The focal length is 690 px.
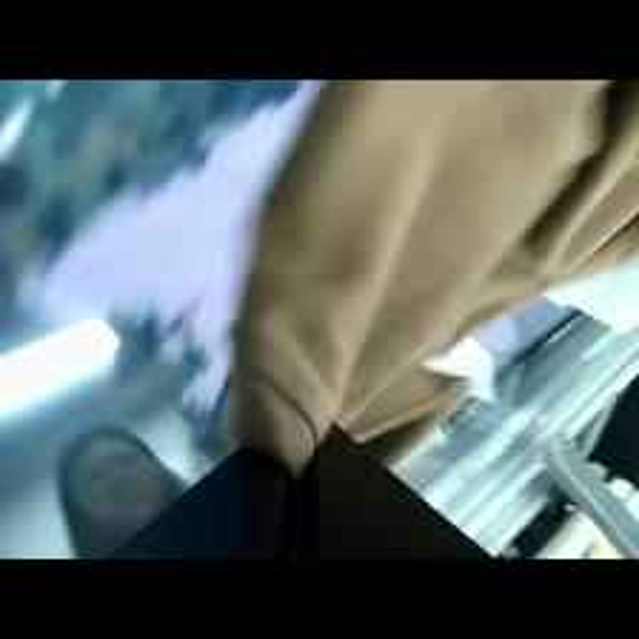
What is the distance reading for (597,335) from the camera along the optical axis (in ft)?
1.931

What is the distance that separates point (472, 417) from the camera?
49.7 cm

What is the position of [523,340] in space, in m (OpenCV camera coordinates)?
(0.166, 0.008, 0.503)

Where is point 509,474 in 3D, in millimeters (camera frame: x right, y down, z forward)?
(184, 126, 597)

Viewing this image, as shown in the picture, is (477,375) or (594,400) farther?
(594,400)

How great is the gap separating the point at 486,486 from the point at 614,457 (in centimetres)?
25.3

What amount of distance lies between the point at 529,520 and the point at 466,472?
28.5 cm

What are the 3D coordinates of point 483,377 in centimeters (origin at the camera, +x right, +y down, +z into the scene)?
(13.1, 3.4, 48.4)

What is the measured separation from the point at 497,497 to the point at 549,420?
88 millimetres

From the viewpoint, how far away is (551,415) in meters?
0.610

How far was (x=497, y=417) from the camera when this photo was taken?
0.512 metres

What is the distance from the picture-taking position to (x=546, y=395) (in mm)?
557

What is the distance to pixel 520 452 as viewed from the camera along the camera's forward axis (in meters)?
0.603

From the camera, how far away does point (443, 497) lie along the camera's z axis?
0.506m

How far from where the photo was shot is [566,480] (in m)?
0.596

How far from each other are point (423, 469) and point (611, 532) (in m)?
0.205

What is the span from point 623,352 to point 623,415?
2.92 inches

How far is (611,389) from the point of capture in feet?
2.220

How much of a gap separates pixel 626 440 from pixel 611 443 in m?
0.019
